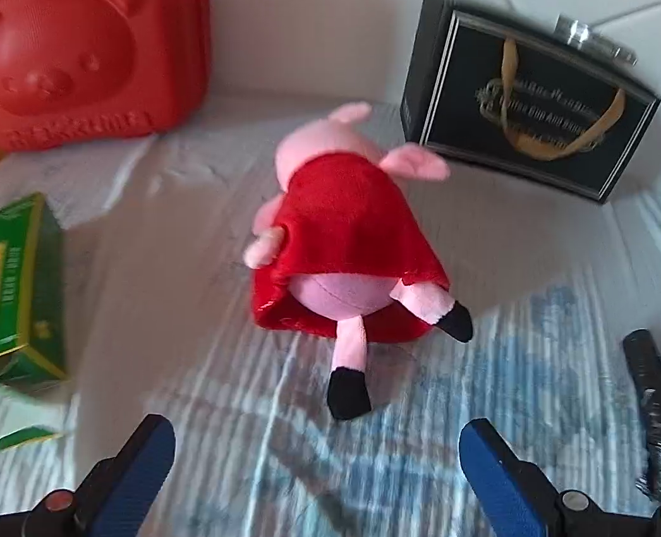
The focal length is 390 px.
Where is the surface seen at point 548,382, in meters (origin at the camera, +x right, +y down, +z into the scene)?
(0.160, 0.078, 0.242)

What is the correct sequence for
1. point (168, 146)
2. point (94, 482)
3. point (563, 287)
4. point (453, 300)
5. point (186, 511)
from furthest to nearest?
point (168, 146) > point (563, 287) > point (453, 300) > point (186, 511) > point (94, 482)

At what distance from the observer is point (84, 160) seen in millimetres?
350

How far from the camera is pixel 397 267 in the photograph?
0.19 m

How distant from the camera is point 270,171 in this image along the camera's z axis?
13.94 inches

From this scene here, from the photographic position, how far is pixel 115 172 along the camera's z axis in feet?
1.11

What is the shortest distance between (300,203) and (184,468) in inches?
6.37

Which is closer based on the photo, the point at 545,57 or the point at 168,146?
the point at 545,57

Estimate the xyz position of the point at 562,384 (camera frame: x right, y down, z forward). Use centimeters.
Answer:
(17.3, 8.0, 24.1)

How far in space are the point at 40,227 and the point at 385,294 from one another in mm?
245

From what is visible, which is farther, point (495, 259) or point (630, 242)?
point (630, 242)

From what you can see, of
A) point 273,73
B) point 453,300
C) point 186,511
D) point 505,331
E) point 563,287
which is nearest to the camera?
point 186,511

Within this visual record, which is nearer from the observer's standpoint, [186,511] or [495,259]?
[186,511]

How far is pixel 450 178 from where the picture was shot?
1.258 ft

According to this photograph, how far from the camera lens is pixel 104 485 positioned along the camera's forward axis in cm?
6.3

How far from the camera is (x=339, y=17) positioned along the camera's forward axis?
0.39 m

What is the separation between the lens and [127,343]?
226 mm

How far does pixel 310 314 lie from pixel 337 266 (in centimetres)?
6.1

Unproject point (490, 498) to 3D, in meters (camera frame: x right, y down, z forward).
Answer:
(0.043, 0.059, 0.083)

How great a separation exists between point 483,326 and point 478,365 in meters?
0.03

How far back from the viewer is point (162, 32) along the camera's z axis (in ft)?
0.89

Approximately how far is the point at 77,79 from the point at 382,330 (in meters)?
0.34

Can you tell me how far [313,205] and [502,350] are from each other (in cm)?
16.7
